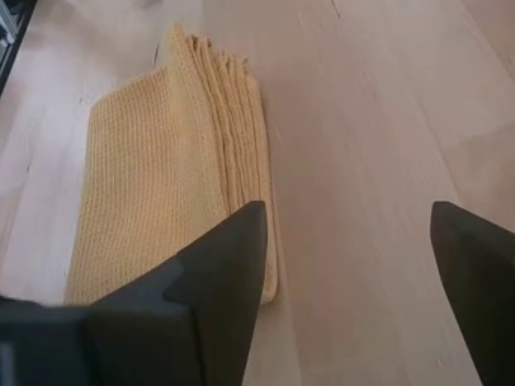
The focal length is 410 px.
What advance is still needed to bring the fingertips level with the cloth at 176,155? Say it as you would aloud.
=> Fifteen centimetres
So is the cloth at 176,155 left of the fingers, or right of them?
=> Left
